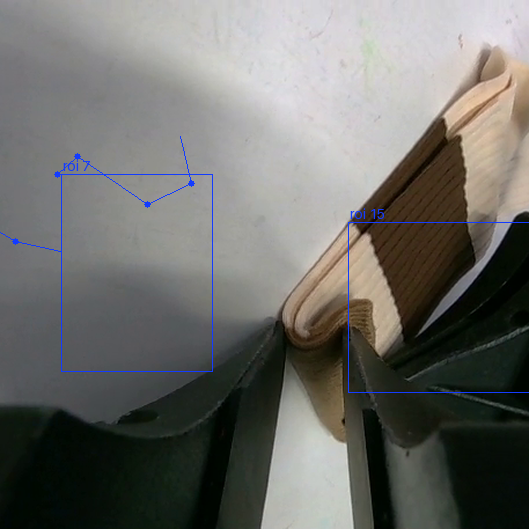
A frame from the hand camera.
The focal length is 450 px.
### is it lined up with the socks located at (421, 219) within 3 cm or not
no

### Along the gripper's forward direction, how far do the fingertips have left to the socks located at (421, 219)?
about 6.3 cm

